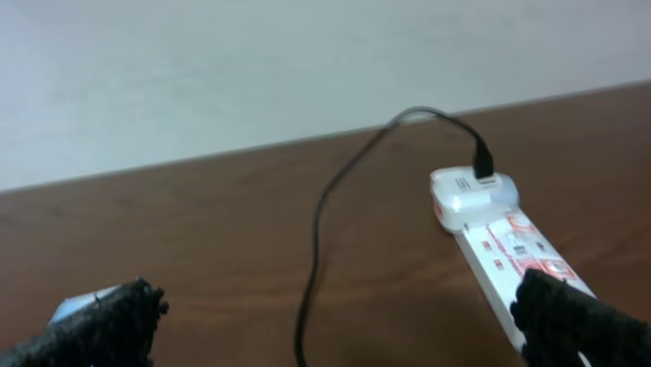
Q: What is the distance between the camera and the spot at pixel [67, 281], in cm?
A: I'd say 40.8 cm.
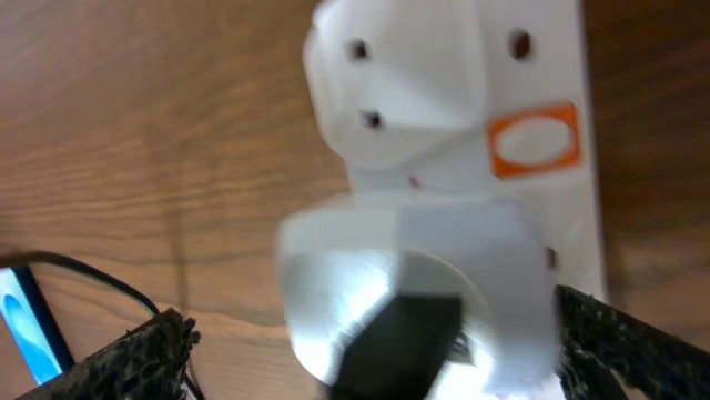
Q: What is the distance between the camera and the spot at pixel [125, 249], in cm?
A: I'd say 22.3 cm.
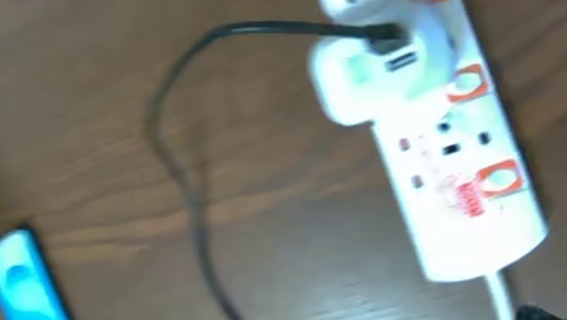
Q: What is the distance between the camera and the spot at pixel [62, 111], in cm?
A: I'd say 40.6 cm.
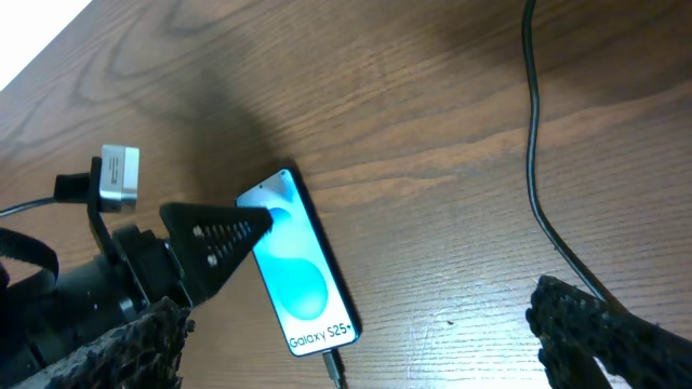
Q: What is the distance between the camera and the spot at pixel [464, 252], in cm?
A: I'd say 24.7 cm.
